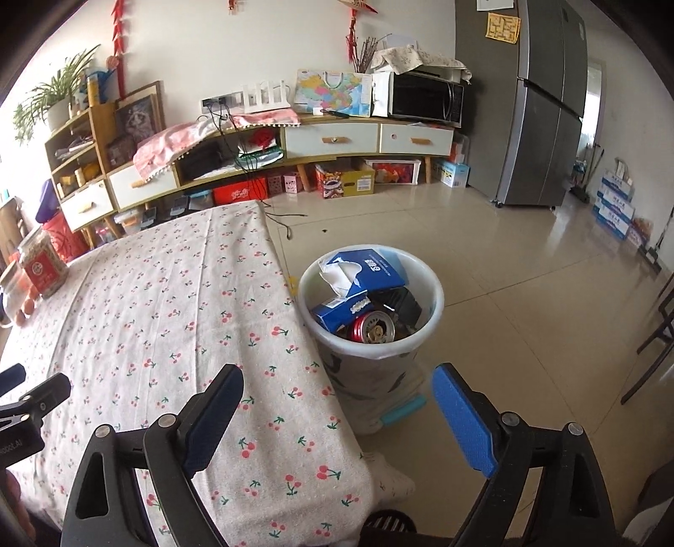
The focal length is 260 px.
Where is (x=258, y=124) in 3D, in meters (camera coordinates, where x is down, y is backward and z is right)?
(-0.767, -0.931, -0.358)

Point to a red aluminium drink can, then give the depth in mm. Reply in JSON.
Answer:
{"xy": [373, 330], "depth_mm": 286}

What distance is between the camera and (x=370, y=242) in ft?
3.129

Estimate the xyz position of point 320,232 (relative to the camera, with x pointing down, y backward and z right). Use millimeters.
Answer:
(-254, -1002, -71)

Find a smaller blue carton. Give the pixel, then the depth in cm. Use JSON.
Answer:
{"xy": [337, 314], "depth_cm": 28.4}

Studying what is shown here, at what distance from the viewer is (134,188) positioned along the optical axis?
89.2 cm

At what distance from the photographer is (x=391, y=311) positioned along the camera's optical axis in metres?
0.299

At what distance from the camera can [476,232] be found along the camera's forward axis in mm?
1044

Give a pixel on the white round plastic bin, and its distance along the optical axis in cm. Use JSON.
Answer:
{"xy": [436, 303], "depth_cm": 30.5}

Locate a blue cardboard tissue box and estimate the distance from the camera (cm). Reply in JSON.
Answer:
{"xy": [371, 267], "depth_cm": 29.1}

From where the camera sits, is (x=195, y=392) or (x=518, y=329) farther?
(x=518, y=329)

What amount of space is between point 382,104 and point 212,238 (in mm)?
1163

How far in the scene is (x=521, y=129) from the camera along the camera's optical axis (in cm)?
88.3

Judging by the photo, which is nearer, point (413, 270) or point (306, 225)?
point (413, 270)

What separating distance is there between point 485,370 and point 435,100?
4.286 feet

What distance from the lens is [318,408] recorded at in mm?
204

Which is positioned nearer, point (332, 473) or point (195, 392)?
point (332, 473)

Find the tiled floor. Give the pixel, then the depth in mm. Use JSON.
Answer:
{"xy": [527, 295], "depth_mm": 753}

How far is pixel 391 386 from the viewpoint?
382 mm

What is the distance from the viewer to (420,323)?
34.9 centimetres

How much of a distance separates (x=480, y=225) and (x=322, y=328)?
1140 mm

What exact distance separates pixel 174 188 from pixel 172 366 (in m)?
1.152
